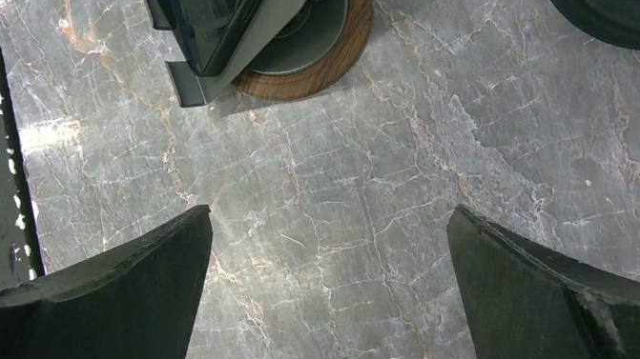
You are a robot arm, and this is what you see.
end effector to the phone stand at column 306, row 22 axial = 0.10 m.
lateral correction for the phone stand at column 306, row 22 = Left.
